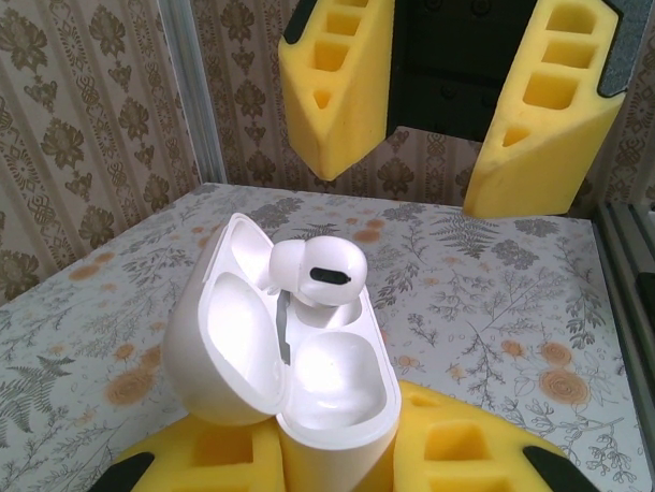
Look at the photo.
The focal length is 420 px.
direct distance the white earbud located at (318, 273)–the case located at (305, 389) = 2.3 centimetres
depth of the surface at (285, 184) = 86.7 centimetres
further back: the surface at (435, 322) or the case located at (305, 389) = the surface at (435, 322)
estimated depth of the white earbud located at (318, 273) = 8.7 centimetres
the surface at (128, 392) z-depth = 39.6 centimetres
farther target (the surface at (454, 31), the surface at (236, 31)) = the surface at (236, 31)
